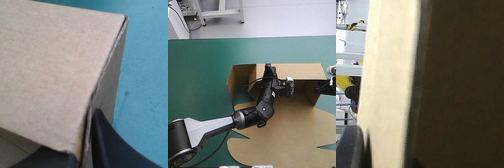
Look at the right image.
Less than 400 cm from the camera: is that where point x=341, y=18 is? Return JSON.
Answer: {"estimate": false}
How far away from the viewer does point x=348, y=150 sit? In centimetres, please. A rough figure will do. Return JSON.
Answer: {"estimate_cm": 10}
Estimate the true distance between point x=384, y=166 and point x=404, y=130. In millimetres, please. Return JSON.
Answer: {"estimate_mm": 10}
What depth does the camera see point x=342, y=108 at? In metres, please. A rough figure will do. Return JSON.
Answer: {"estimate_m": 6.02}
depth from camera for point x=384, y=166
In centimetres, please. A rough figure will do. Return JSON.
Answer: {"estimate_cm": 9}
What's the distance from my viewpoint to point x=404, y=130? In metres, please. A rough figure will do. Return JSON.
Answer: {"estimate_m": 0.09}
